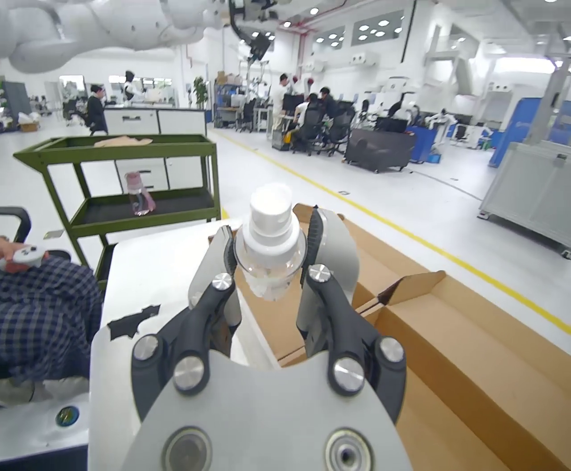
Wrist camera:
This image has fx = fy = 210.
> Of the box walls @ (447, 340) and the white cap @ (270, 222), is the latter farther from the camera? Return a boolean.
False
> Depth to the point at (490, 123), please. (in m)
4.12
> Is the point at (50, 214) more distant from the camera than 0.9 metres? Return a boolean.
True
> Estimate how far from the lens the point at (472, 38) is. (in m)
3.65
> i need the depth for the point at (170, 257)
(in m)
0.54
